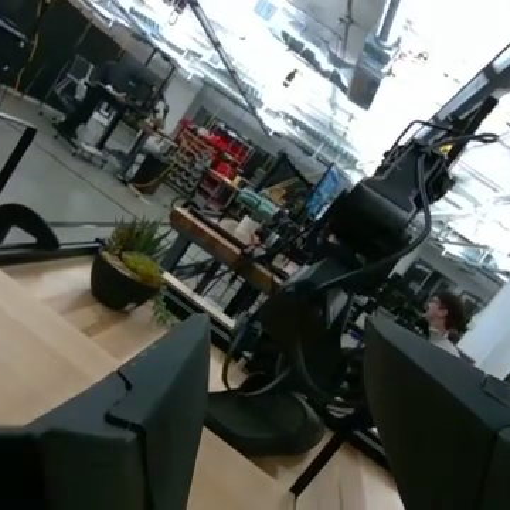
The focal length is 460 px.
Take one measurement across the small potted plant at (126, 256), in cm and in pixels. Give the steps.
Actual span ≈ 13.5 cm
Endpoints: (124, 221), (130, 310)
Apparent span = sqrt((130 - 124)^2 + (310 - 221)^2) = 89 px
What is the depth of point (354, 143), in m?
4.662
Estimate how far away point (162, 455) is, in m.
0.069
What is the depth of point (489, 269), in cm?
429.5
